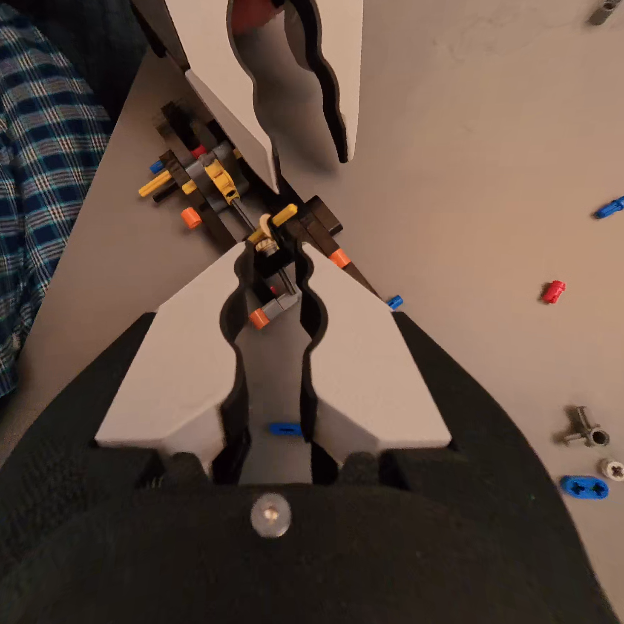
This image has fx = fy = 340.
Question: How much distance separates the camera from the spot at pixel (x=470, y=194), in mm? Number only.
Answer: 179

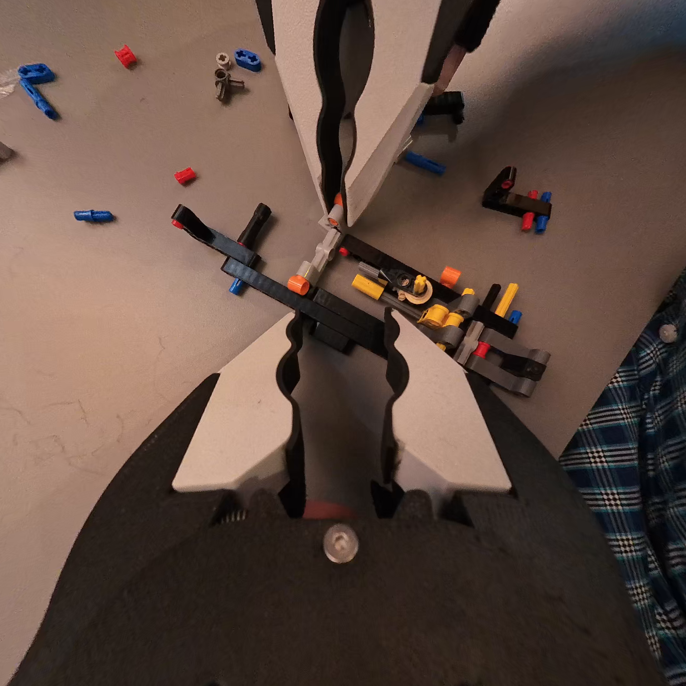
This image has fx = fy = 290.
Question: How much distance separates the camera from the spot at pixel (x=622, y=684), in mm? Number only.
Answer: 36

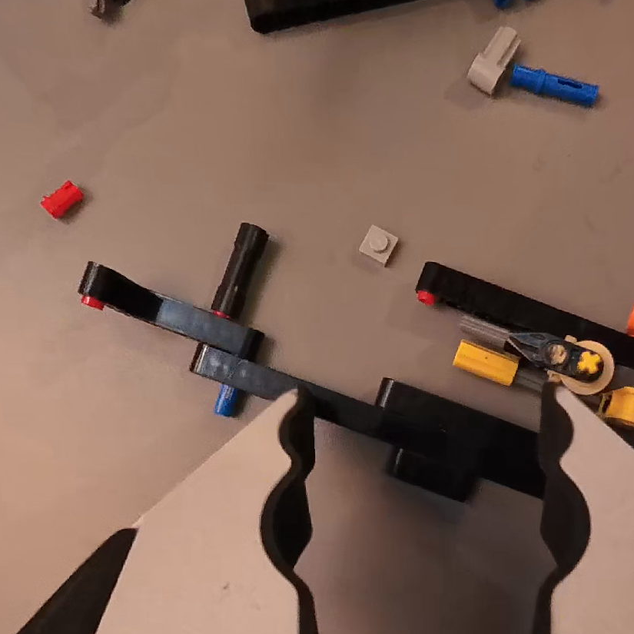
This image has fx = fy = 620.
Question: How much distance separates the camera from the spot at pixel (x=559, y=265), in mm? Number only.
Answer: 170

